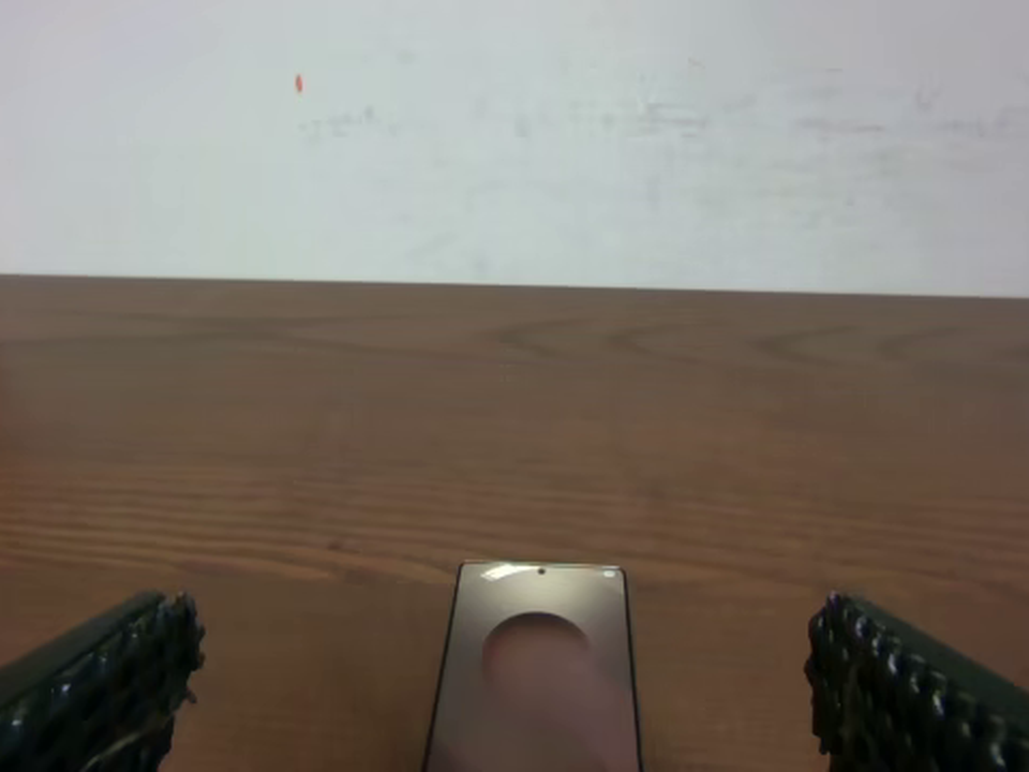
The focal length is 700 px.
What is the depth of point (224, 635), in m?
0.29
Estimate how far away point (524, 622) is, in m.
0.30
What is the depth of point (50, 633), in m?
0.29
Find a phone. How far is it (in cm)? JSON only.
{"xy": [534, 706], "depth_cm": 26.8}
